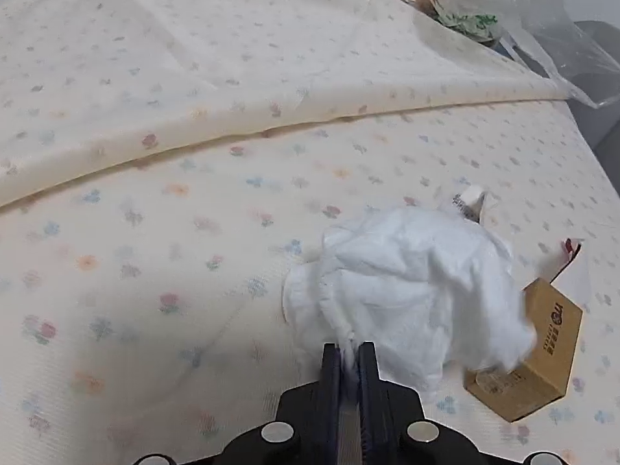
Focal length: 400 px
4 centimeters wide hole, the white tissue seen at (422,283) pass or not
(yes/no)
no
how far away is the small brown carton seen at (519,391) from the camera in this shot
roughly 12.3 centimeters
